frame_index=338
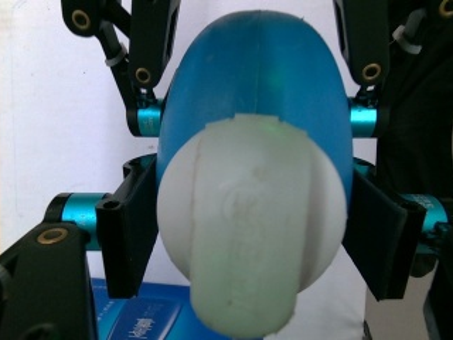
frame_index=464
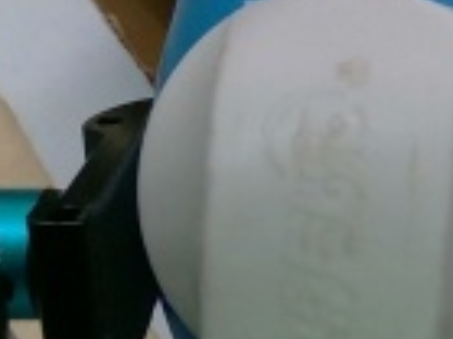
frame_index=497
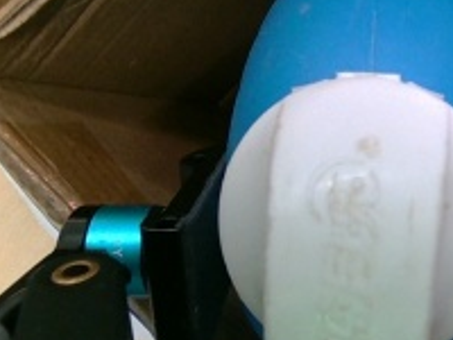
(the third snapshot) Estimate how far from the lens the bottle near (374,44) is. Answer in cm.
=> 7.5 cm.
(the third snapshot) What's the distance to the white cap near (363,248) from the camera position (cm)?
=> 5.9 cm.
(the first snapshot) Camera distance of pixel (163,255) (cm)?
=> 40.9 cm.
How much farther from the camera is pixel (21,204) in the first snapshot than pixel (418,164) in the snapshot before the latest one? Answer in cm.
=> 34.9 cm.
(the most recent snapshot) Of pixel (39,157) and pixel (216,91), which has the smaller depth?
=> Pixel (39,157).
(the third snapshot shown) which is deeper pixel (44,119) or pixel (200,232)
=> Pixel (44,119).
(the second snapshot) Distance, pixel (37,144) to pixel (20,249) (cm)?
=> 36.0 cm.
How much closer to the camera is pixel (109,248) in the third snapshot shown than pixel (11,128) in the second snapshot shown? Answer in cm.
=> 37.1 cm.
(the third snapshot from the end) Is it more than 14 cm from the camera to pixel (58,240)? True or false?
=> False.
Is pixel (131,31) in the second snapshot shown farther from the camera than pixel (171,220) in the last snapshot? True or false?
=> True.
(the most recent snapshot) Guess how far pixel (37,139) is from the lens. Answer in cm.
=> 12.0 cm.
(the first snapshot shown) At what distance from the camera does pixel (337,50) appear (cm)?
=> 38.5 cm.
